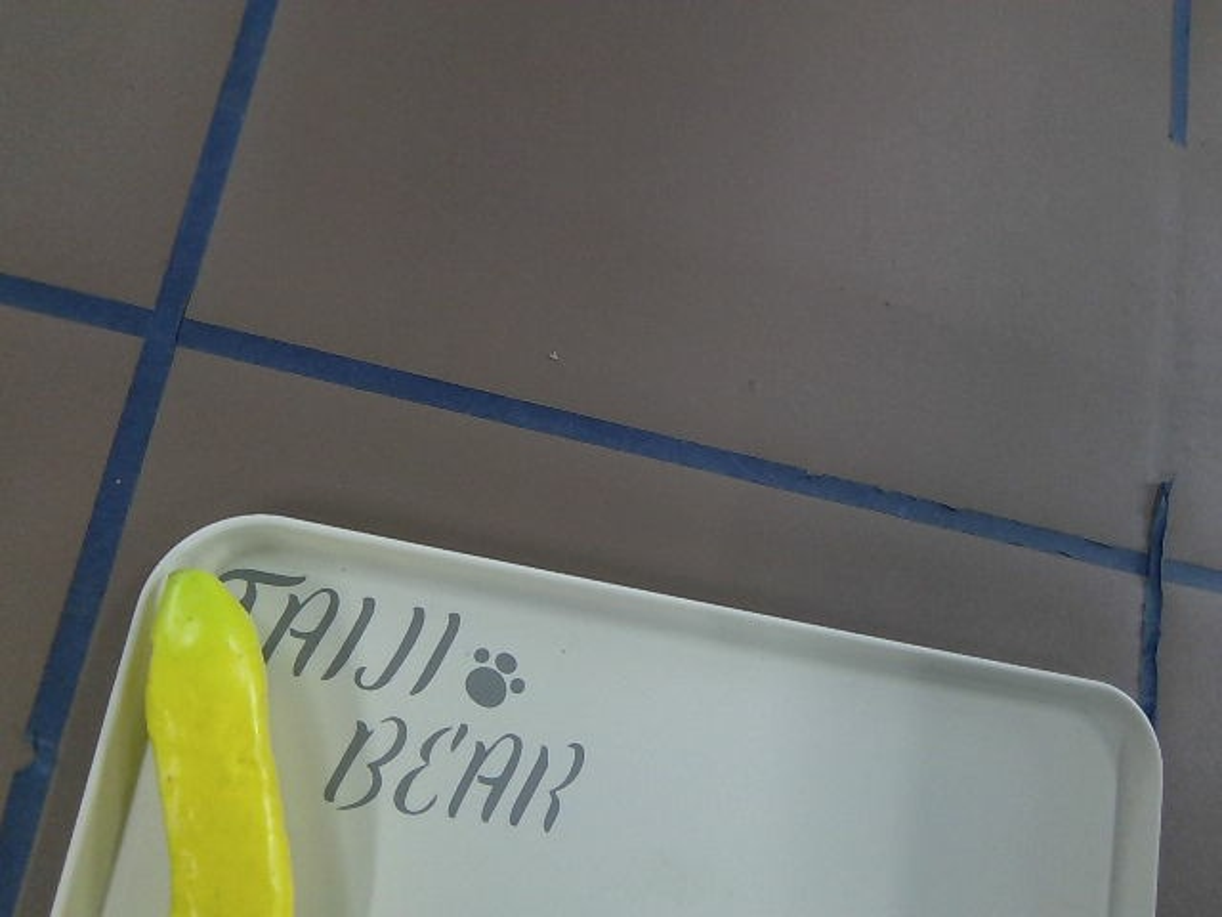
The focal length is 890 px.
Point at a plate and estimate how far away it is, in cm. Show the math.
Location: (764, 767)
Edges: (107, 715), (1144, 715)
Span in the image = 1144 - 107 = 1037 px
Physical span ≈ 37.6 cm
Distance = focal length · physical span / span in the image = 890 · 37.6 / 1037 = 32.3 cm
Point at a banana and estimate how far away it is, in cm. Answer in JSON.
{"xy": [220, 767], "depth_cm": 24.4}
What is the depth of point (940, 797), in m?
0.34
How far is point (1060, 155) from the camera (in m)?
0.40
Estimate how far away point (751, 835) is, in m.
0.32
